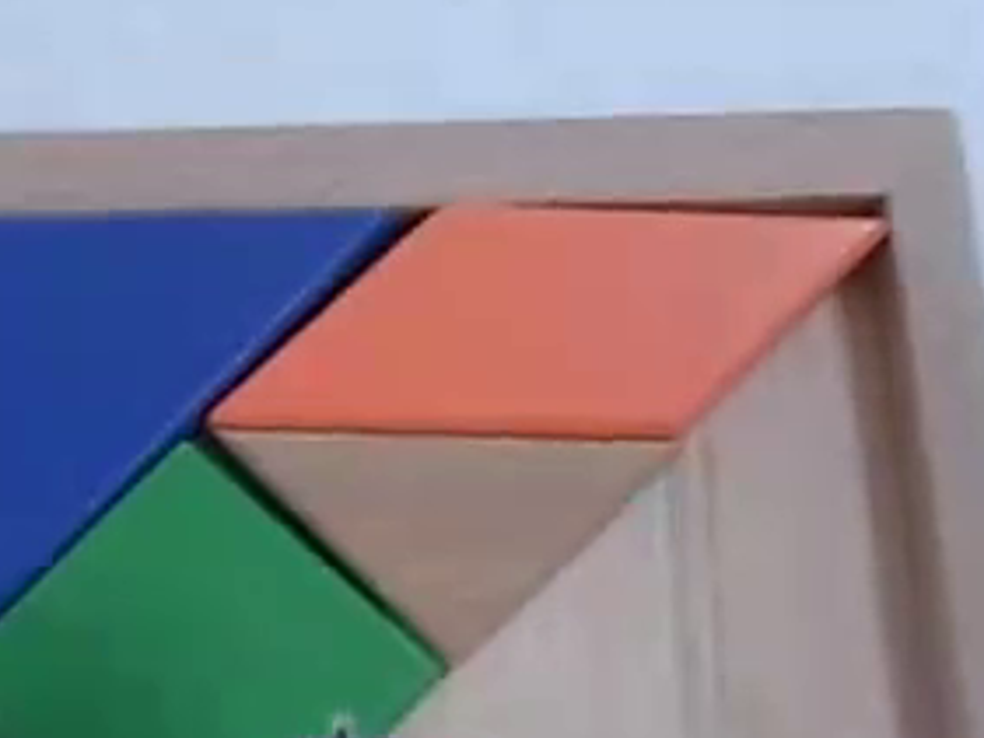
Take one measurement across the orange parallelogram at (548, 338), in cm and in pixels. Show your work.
Real size ≈ 2.3 cm
Endpoints: (548, 208), (548, 438)
Size in the image = 438 − 208 = 230 px
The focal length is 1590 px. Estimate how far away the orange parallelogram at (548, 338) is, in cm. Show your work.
Distance from the camera = focal length × real size ÷ size in the image = 1590 × 2.3 ÷ 230 = 15.9 cm
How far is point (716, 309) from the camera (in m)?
0.156
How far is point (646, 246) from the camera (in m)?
0.156
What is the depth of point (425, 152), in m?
0.157
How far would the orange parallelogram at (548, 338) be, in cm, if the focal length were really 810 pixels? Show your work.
Distance from the camera = focal length × real size ÷ size in the image = 810 × 2.3 ÷ 230 = 8.1 cm
